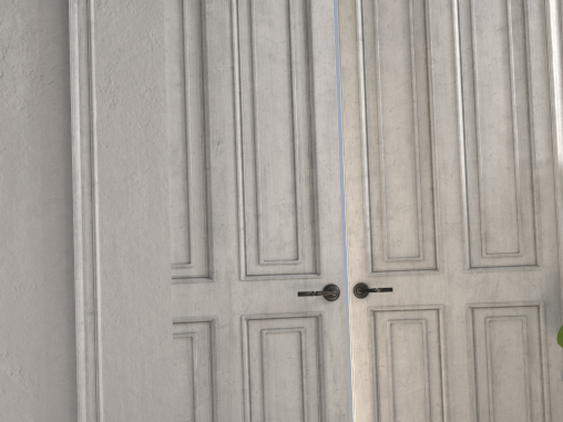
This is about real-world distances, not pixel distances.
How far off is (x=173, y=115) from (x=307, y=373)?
132 centimetres

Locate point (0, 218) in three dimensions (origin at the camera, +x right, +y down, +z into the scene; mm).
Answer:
(-1197, 34, 4289)

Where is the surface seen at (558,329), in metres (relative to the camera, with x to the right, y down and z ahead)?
(1.34, 0.57, 4.68)

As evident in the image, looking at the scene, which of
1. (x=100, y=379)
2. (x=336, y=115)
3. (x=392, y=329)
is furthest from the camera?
(x=392, y=329)

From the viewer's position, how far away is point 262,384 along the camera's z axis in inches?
175

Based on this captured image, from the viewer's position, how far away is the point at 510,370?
4.75m

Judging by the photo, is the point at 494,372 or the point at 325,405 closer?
the point at 325,405

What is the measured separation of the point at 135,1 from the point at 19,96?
0.66 metres

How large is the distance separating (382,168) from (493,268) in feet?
2.45

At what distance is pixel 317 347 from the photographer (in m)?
4.50

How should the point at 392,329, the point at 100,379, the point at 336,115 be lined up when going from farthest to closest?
the point at 392,329 → the point at 336,115 → the point at 100,379

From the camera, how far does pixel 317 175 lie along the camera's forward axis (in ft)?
14.9

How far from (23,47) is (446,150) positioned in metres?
2.04

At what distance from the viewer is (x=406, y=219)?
491 cm

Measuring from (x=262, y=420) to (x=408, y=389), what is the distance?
832 millimetres

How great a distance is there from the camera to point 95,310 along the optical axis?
4.31m

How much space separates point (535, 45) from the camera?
4.79 m

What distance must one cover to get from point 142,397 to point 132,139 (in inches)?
44.6

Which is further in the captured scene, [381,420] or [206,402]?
[381,420]

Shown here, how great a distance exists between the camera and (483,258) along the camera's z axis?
481cm

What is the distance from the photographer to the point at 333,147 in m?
4.57

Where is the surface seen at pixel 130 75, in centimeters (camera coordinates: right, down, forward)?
(-67, -60, 443)

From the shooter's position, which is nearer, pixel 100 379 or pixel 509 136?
pixel 100 379
